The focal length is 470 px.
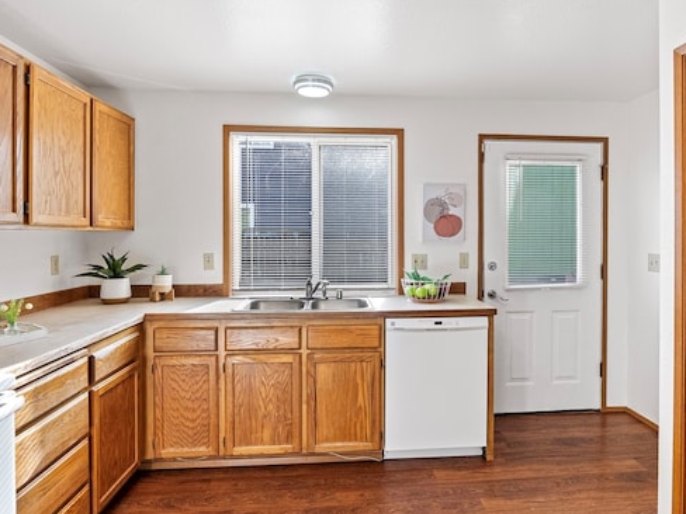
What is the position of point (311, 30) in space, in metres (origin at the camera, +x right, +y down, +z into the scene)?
(-0.14, -1.06, 2.18)

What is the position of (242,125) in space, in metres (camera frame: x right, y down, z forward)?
(-0.67, -0.89, 3.20)

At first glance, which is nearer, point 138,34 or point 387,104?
point 138,34

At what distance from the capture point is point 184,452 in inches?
104

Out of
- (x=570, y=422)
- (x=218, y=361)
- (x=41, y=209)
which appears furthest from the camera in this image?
(x=570, y=422)

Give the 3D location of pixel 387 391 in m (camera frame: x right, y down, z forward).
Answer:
(0.26, 0.76, 2.64)

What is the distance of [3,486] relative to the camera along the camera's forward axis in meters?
1.47

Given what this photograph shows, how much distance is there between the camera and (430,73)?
2.73 metres

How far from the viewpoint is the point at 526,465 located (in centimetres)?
258

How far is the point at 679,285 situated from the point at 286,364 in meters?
1.90

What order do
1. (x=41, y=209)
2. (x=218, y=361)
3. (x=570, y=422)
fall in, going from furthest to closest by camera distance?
(x=570, y=422) > (x=218, y=361) > (x=41, y=209)

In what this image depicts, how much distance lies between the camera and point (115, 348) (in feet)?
7.58

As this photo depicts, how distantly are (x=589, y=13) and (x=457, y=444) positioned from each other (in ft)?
7.52

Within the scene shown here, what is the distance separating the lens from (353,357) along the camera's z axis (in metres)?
2.63

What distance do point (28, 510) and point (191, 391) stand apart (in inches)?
38.8

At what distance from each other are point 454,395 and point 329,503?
88cm

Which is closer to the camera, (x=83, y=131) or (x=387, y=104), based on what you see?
(x=83, y=131)

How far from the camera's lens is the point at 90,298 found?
3202 millimetres

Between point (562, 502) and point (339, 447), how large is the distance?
117cm

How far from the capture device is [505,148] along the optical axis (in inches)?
127

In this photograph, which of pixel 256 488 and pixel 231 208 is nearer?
pixel 256 488

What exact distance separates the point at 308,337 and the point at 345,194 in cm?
111

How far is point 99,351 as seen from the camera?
7.06 feet
